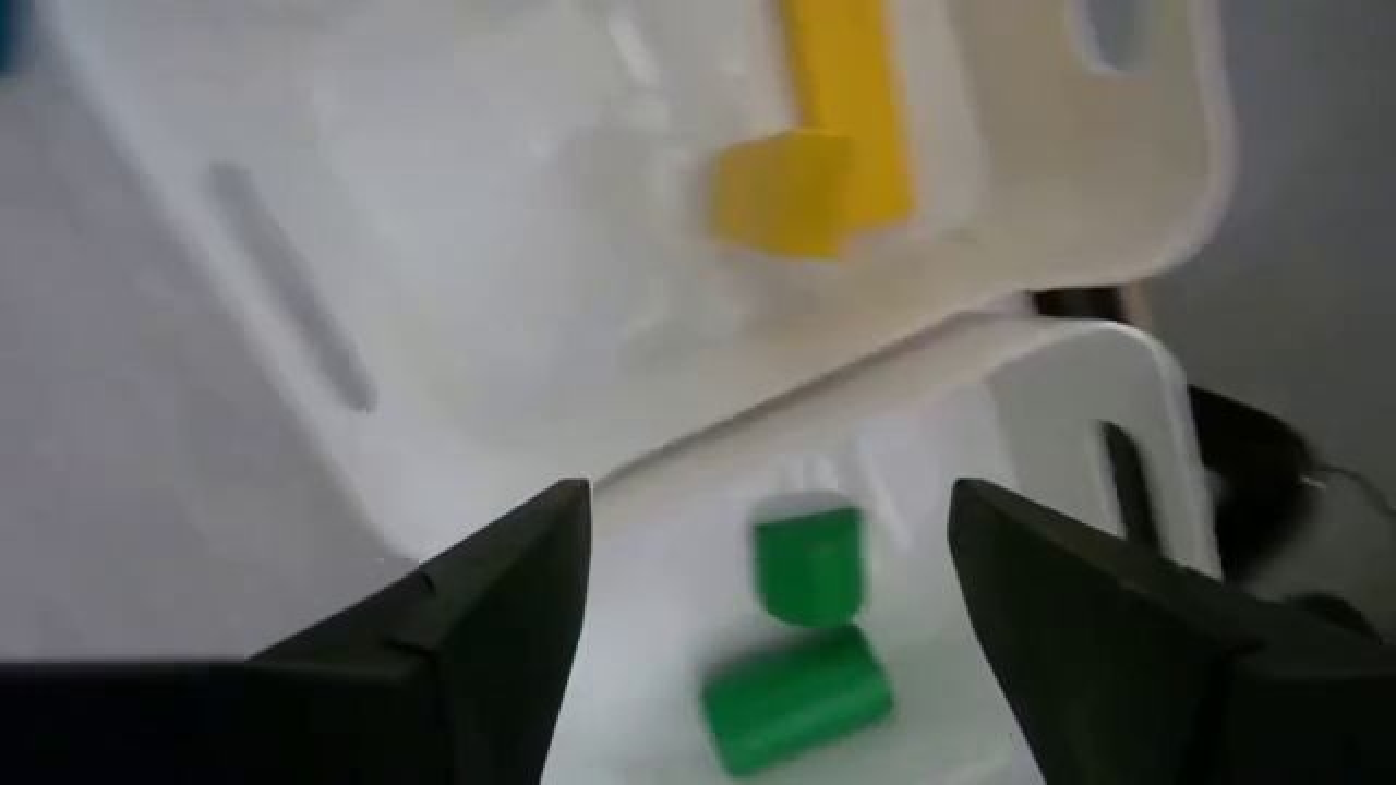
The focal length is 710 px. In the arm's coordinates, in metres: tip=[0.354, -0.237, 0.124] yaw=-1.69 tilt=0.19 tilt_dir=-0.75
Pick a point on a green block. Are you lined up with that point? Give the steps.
Green block: pixel (812, 544)
Spot straight below the gripper: (691, 381)
Gap right in the picture: about 0.040 m
Gap up in the picture: about -0.057 m
Picture right, in the arm's axes = (cos(yaw), sin(yaw)) = (cos(-1.69), sin(-1.69)) = (-0.119, -0.993)
Picture up, in the arm's axes = (-sin(yaw), cos(yaw)) = (0.993, -0.119)
Move = gap right * picture right + gap up * picture up = 0.040 * (-0.119, -0.993) + (-0.057) * (0.993, -0.119) = (-0.061, -0.033) m
Goal = tip + move = (0.354, -0.237) + (-0.061, -0.033) = (0.293, -0.270) m
Length of the move = sqrt((-0.061)^2 + (-0.033)^2) = 0.069 m
Lined up (within 0.02 m)? 0.069 >= 0.02, so no
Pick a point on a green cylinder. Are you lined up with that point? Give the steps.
Green cylinder: pixel (808, 694)
Spot straight below the gripper: (691, 381)
Gap right in the picture: about 0.039 m
Gap up in the picture: about -0.109 m
Picture right, in the arm's axes = (cos(yaw), sin(yaw)) = (cos(-1.69), sin(-1.69)) = (-0.119, -0.993)
Picture up, in the arm's axes = (-sin(yaw), cos(yaw)) = (0.993, -0.119)
Move = gap right * picture right + gap up * picture up = 0.039 * (-0.119, -0.993) + (-0.109) * (0.993, -0.119) = (-0.113, -0.026) m
Goal = tip + move = (0.354, -0.237) + (-0.113, -0.026) = (0.241, -0.263) m
Length of the move = sqrt((-0.113)^2 + (-0.026)^2) = 0.116 m
Lined up (within 0.02 m)? 0.116 >= 0.02, so no
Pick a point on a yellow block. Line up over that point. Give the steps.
Yellow block: pixel (864, 83)
Spot straight below the gripper: (691, 381)
Gap right in the picture: about 0.048 m
Gap up in the picture: about 0.084 m
Picture right, in the arm's axes = (cos(yaw), sin(yaw)) = (cos(-1.69), sin(-1.69)) = (-0.119, -0.993)
Picture up, in the arm's axes = (-sin(yaw), cos(yaw)) = (0.993, -0.119)
Move = gap right * picture right + gap up * picture up = 0.048 * (-0.119, -0.993) + 0.084 * (0.993, -0.119) = (0.078, -0.058) m
Goal = tip + move = (0.354, -0.237) + (0.078, -0.058) = (0.432, -0.295) m
Length of the move = sqrt(0.078^2 + (-0.058)^2) = 0.097 m
Already lined up (within 0.02 m)? 0.097 >= 0.02, so no
